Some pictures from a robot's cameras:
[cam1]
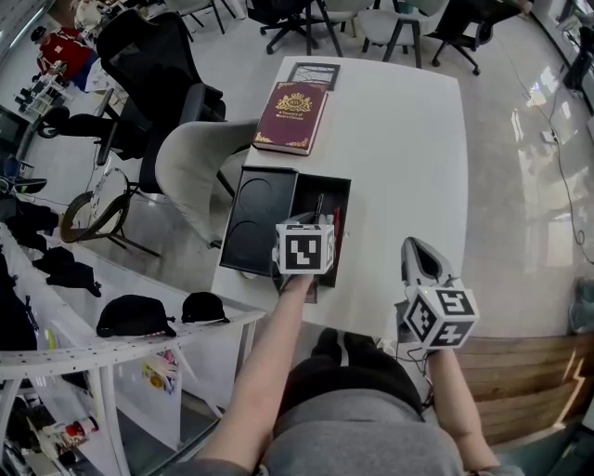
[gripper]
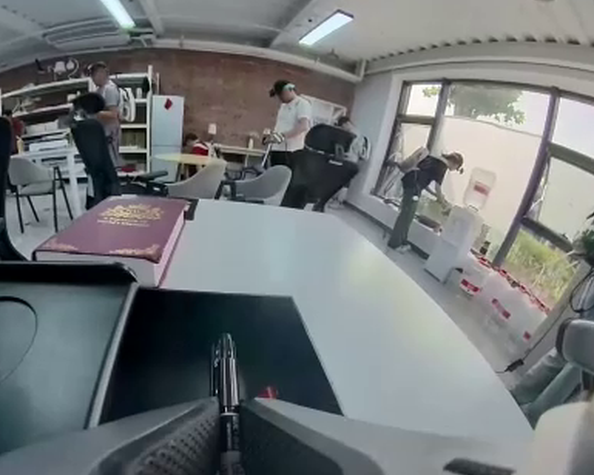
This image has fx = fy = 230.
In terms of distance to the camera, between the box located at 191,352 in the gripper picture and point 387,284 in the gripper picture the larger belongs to point 387,284 in the gripper picture.
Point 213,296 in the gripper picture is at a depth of 15.7 centimetres.
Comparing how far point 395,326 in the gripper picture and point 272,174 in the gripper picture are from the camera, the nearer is point 395,326 in the gripper picture.
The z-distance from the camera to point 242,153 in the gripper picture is 428.8 centimetres.
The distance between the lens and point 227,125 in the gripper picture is 410.1 centimetres.
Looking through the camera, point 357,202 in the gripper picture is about 465.8 centimetres away.
